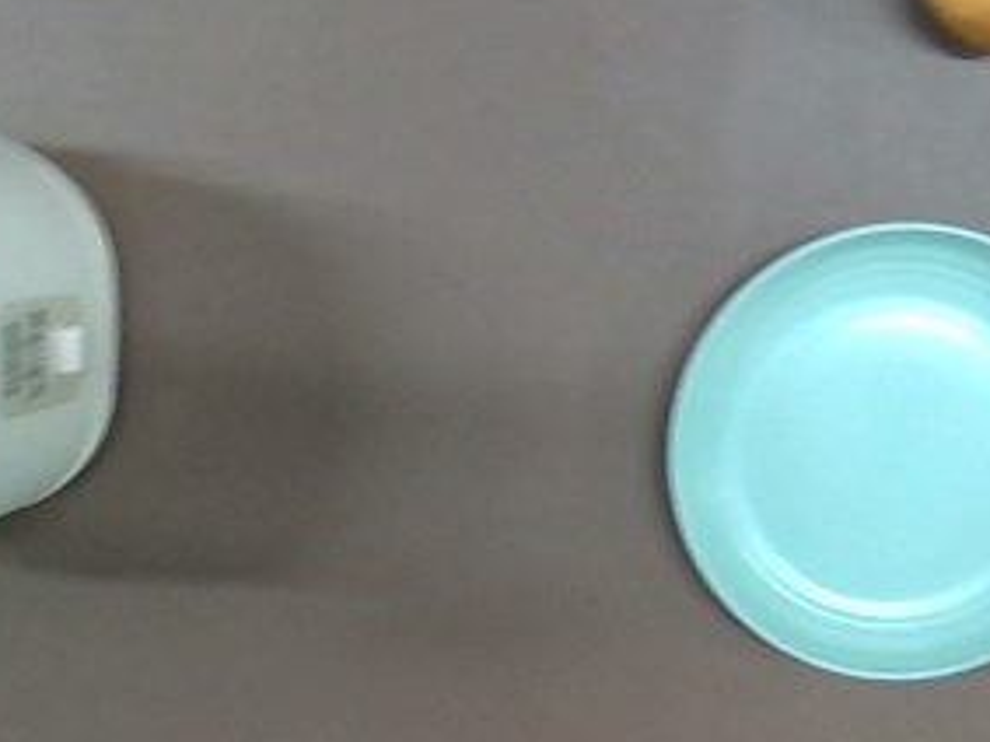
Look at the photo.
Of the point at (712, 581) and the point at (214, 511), the point at (214, 511) is lower.
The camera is 59cm above the tabletop.
